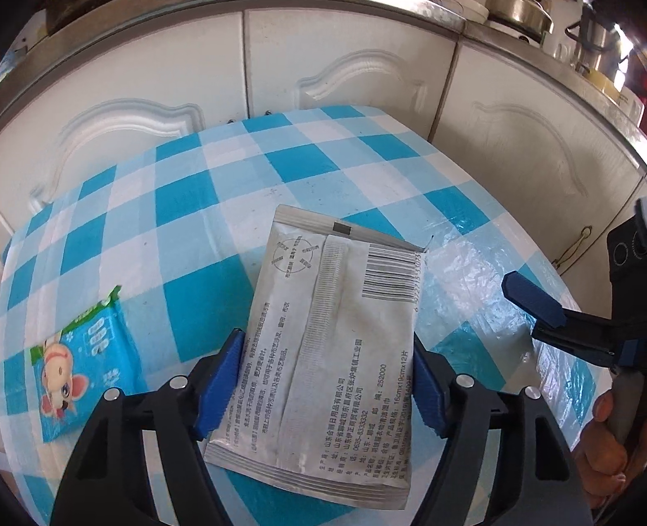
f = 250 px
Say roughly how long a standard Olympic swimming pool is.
50 metres
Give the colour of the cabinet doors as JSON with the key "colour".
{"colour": "white"}
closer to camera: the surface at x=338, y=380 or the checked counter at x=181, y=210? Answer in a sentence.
Checking the surface at x=338, y=380 against the checked counter at x=181, y=210, the one with less depth is the surface at x=338, y=380.
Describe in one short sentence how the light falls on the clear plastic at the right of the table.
The light leaves bright, shiny reflections on the plastic.
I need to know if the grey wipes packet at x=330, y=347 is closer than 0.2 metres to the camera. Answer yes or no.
yes
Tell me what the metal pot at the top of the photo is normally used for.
Cooking food
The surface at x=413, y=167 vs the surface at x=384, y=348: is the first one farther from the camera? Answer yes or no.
yes
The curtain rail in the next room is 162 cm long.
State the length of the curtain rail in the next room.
The curtain rail is 162 cm long.
